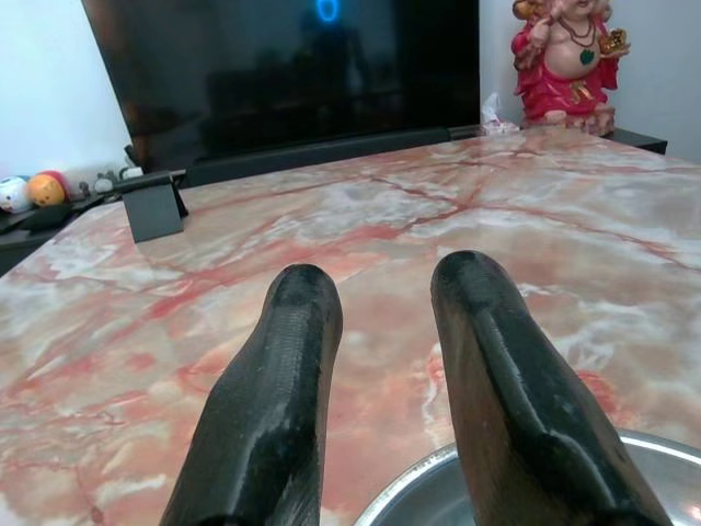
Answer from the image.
Operator: pixel (483, 187) vs pixel (11, 420), which is further away
Tell me briefly.
Robot: My answer is pixel (483, 187).
Operator: Depth-wise, how much farther is pixel (153, 488) than pixel (531, 336)? Tell me briefly.
Robot: The gap is 0.167 m.
Operator: For this image, determine the depth of pixel (516, 35). Tell me briefly.
Robot: Estimated at 1.295 m.
Operator: Estimate the distance between the camera and pixel (485, 171). Tell me briefly.
Robot: Looks like 0.638 m.
Operator: What's the distance to pixel (110, 398) from the camera position? Tell me briefly.
Robot: Approximately 0.309 m.
Operator: Give the 3D distance separating pixel (516, 35) and pixel (110, 398). Tell me briefly.
Robot: Somewhere around 1.402 m.
